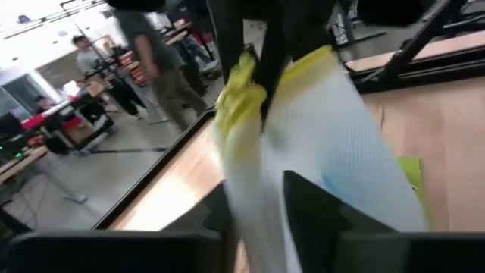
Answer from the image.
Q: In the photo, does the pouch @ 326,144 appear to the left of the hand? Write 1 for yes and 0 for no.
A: 0
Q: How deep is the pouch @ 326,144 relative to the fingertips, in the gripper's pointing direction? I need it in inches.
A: about 1.2 inches
